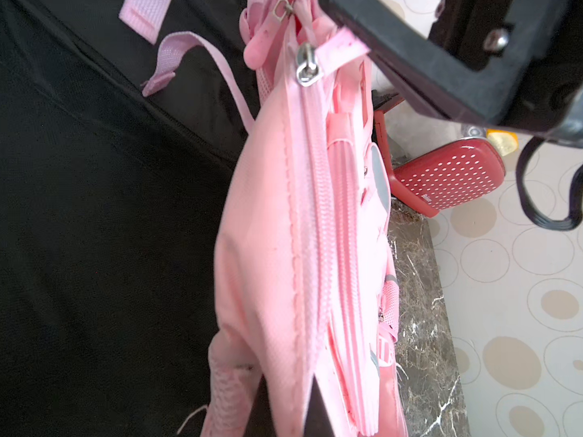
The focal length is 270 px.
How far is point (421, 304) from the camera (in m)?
0.576
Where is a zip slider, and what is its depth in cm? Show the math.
Pixel: (307, 71)
Opposite edges: (300, 44), (311, 84)
Size in the image = √((311 − 300)² + (84 − 44)²) = 41 px
Physical size ≈ 1.3 cm
Depth = focal length × physical size / size in the image = 270 × 1.3 / 41 = 8.6 cm
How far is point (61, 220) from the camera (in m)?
0.139
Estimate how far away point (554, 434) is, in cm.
55.6
